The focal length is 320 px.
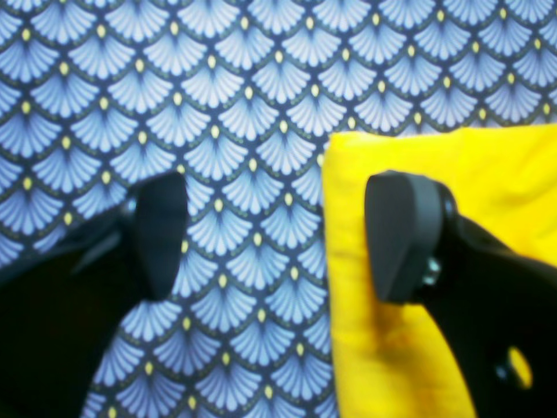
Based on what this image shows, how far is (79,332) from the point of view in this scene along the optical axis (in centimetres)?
6.9

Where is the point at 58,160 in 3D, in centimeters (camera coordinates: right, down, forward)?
(-11.5, -2.5, 16.4)

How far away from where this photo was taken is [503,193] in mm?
149

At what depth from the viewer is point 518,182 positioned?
14.8 centimetres

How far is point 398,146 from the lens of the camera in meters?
0.14

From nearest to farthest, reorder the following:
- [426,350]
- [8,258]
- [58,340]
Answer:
[58,340] → [426,350] → [8,258]

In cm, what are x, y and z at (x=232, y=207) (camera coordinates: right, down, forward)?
(-2.4, -0.1, 16.7)

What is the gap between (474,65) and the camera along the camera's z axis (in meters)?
0.18

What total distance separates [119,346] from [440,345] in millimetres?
153

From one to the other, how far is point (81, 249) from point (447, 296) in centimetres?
8.8

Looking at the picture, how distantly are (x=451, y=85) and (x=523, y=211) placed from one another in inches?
3.16

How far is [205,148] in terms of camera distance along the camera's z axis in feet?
0.56

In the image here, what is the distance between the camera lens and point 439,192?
0.08m

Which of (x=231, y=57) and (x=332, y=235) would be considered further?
(x=231, y=57)

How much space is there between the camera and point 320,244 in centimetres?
16.9

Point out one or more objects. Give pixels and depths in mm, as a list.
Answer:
- T-shirt [511,173]: 148 mm

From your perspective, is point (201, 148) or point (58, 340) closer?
point (58, 340)

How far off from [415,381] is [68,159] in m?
0.20
